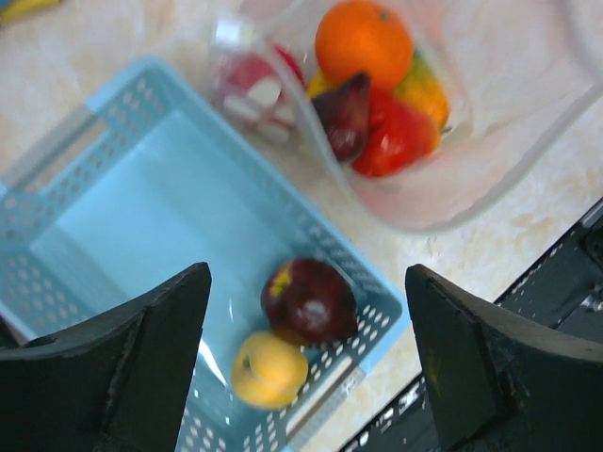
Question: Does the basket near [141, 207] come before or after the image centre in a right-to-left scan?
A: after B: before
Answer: A

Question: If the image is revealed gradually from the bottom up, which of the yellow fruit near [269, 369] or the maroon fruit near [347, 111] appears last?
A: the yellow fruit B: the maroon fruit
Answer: B

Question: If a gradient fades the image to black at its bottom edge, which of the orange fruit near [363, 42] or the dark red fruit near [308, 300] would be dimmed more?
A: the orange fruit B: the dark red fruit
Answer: B

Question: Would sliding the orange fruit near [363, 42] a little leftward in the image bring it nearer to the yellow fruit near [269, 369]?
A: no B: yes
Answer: B

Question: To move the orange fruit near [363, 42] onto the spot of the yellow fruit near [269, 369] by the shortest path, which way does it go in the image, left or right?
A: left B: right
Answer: A

